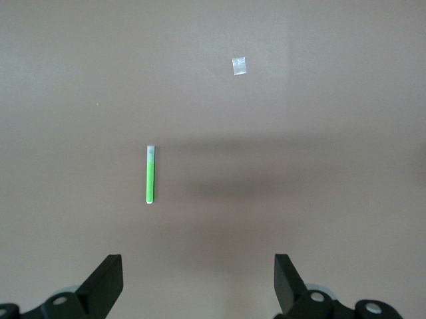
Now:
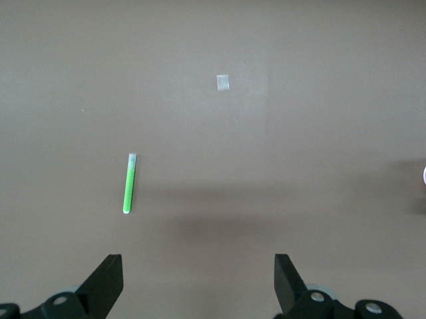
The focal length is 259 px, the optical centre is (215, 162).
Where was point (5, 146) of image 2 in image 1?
[29, 144]
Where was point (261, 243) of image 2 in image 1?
[284, 228]
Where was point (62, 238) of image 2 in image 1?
[93, 227]
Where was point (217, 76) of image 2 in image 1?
[233, 60]
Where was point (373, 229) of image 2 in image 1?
[403, 212]
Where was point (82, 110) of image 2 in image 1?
[97, 104]
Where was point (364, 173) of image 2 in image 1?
[395, 155]
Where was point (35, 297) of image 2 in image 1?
[76, 277]
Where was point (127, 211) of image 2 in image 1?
[150, 201]
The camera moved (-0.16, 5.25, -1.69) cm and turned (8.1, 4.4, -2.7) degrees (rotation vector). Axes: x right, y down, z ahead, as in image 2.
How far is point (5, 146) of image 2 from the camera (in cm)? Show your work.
Same point in image 1: (29, 144)
Lens distortion: small
With the camera's turn undone = (29, 144) rotated by (-8.1, -4.4, 2.7) degrees = (-2, 171)
Parallax in y = 171 - 146 = 25 px
Pixels from centre = 171 - 162 = 9 px
Depth = (focal length × move down - pixels from centre × move ahead) / parallax = (259 × 5.25 - 9 × (-1.69)) / 25 = (1359.75 - (-15.21)) / 25 = 1374.96 / 25 = 55.0 cm
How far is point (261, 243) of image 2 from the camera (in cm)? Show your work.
Same point in image 1: (284, 228)
Lens distortion: small
With the camera's turn undone = (284, 228) rotated by (-8.1, -4.4, 2.7) degrees = (262, 270)
Parallax in y = 270 - 243 = 27 px
Pixels from centre = 270 - 162 = 108 px
Depth = (focal length × move down - pixels from centre × move ahead) / parallax = (259 × 5.25 - 108 × (-1.69)) / 27 = (1359.75 - (-182.52)) / 27 = 1542.27 / 27 = 57.1 cm
